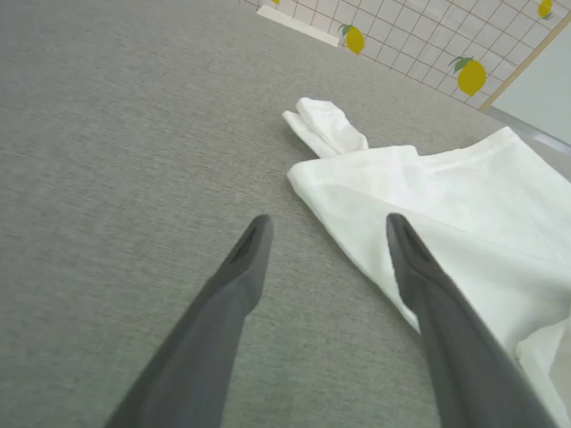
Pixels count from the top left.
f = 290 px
The range from the camera to the surface at x=361, y=247 is 6.6in.
The direct distance between the surface at x=492, y=292 and the surface at x=62, y=154 works out to 10.7in.
In camera coordinates, the surface at x=241, y=60 has a depth of 9.7in.
In the real scene, the surface at x=241, y=60 and the surface at x=361, y=247 are separated by 7.4in, point to point.
The depth of the surface at x=440, y=312 is 2.7in.
The camera depth at the surface at x=492, y=292 is 7.0in.
